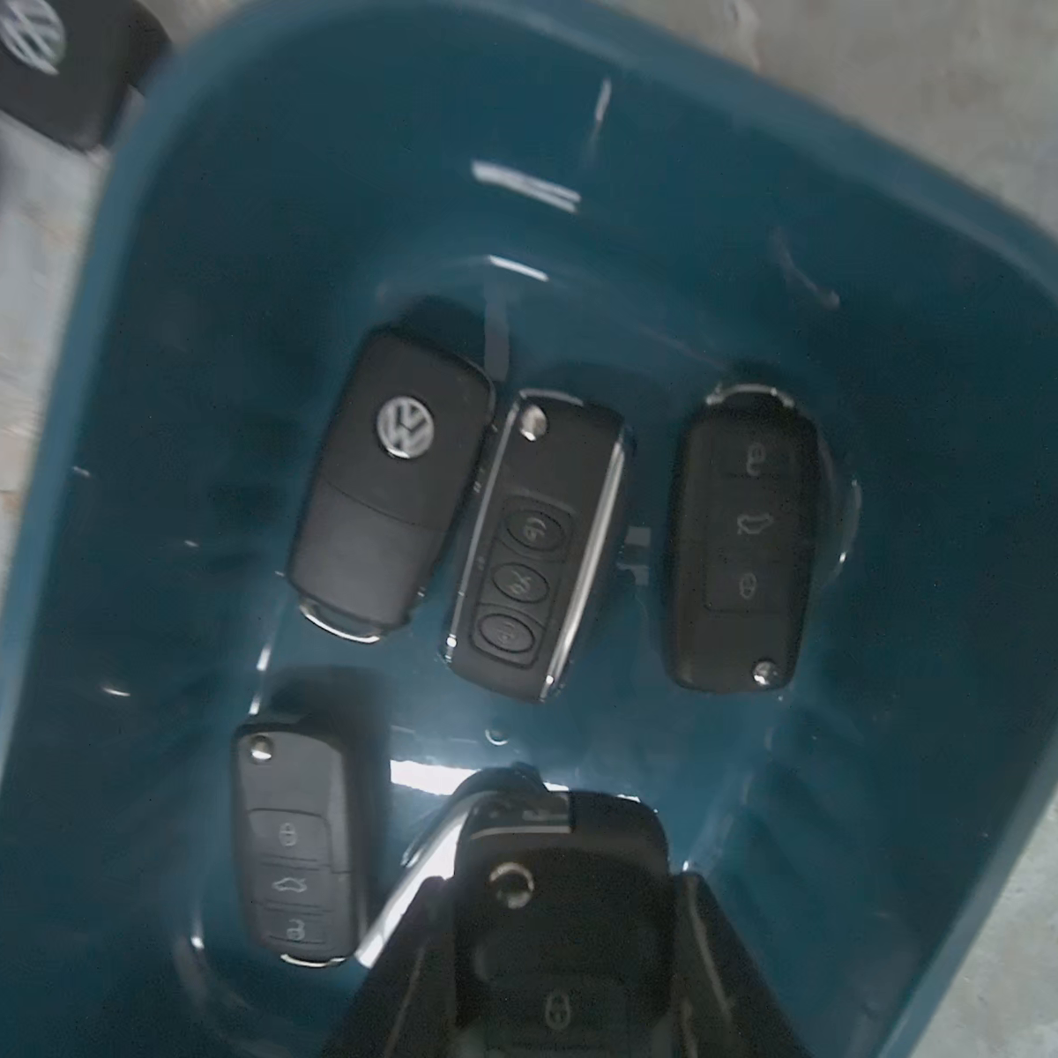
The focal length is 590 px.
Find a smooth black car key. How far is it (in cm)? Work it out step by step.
Location: (414, 409)
Edges: (330, 631), (438, 351)
Size in pixels = sqrt((438 - 330)^2 + (631 - 351)^2) = 300 px
Real size ≈ 7.0 cm
Depth = focal length * real size / size in pixels = 590 * 7.0 / 300 = 13.8 cm
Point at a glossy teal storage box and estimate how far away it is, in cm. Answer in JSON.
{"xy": [502, 174], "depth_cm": 11.2}
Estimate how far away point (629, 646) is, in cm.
16.0
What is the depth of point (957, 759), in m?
0.11
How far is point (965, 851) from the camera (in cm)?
10.3
